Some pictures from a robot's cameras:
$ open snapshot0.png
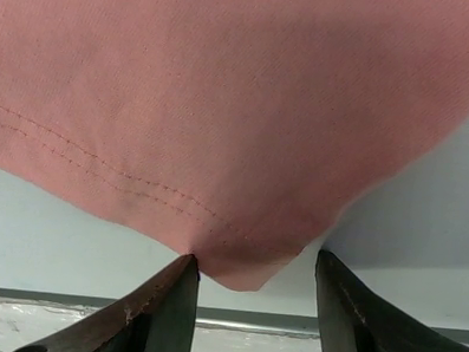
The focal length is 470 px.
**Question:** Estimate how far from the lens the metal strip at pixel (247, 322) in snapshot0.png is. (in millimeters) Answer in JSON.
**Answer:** {"result_mm": 180}

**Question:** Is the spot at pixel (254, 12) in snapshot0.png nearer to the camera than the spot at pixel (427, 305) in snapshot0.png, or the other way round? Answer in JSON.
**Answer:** {"result": "spot at pixel (254, 12) in snapshot0.png"}

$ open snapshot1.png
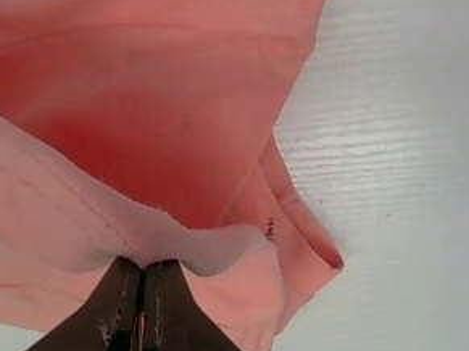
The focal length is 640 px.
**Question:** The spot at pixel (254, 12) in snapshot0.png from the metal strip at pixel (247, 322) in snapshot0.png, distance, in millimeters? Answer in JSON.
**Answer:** {"result_mm": 126}

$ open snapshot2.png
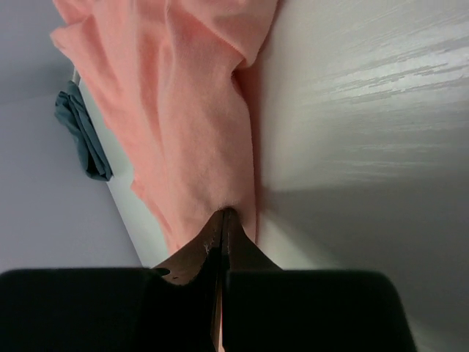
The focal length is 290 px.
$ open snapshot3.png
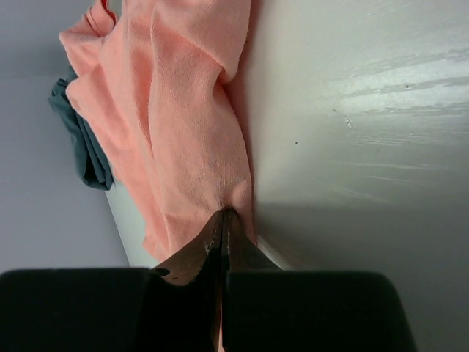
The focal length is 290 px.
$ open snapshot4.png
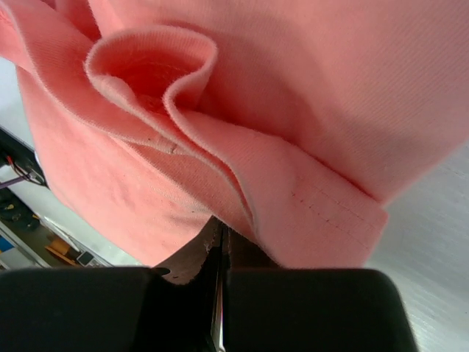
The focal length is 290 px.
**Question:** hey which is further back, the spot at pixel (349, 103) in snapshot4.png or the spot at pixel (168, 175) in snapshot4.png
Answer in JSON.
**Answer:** {"result": "spot at pixel (168, 175) in snapshot4.png"}

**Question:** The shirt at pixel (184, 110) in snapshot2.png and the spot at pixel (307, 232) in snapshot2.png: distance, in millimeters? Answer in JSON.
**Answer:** {"result_mm": 77}

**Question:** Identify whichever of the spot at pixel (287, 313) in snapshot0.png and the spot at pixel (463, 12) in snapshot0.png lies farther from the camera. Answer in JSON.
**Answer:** {"result": "spot at pixel (287, 313) in snapshot0.png"}

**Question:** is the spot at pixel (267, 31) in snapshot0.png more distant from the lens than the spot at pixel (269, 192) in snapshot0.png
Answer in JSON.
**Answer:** {"result": false}

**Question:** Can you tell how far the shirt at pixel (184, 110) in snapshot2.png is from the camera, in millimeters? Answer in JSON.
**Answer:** {"result_mm": 131}

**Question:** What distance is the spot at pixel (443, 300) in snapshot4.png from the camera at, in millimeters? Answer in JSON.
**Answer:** {"result_mm": 114}

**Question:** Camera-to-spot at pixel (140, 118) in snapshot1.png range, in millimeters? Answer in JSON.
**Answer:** {"result_mm": 267}

